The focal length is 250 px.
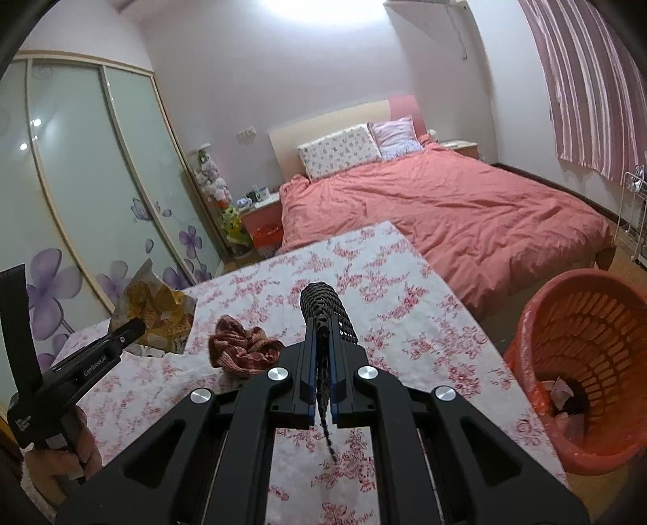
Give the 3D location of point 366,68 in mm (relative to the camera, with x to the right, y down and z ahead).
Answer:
(397, -1799, 1762)

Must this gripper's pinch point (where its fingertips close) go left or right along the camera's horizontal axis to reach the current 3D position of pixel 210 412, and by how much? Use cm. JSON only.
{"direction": "left", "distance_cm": 3.3}

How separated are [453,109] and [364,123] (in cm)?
106.2

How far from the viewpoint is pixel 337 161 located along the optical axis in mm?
1916

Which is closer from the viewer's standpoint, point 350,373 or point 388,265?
point 350,373

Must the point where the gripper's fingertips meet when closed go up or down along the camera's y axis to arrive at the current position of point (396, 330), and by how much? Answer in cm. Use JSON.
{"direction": "down", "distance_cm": 3.4}

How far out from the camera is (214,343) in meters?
0.225

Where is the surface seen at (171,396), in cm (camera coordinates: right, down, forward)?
(-19.8, 17.4, 24.4)

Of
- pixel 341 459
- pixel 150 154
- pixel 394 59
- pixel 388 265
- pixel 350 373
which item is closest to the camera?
pixel 350 373

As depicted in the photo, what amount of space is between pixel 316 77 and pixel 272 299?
7.257ft

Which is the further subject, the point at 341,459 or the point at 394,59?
the point at 394,59

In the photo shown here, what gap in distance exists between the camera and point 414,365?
205 millimetres

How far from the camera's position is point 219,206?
81.59 inches

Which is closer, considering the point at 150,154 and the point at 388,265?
the point at 388,265

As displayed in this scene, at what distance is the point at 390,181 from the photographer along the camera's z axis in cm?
148.8

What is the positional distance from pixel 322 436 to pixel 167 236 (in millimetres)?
1743

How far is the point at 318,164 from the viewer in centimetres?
192.7

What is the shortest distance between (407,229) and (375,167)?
43.36 inches

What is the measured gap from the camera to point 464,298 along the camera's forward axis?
56.3 centimetres

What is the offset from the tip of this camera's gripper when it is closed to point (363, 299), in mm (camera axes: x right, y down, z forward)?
(48, 9, 177)

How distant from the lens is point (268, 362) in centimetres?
22.8

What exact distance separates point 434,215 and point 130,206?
1.677 m

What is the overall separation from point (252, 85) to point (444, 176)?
1.776 meters

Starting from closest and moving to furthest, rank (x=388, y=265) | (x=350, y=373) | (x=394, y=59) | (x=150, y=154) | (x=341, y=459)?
(x=350, y=373) < (x=341, y=459) < (x=388, y=265) < (x=150, y=154) < (x=394, y=59)

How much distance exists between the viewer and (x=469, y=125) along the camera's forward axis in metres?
2.077

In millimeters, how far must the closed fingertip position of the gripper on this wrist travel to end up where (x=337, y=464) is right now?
123

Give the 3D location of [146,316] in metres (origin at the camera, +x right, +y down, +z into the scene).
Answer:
(-0.175, 0.053, 0.196)
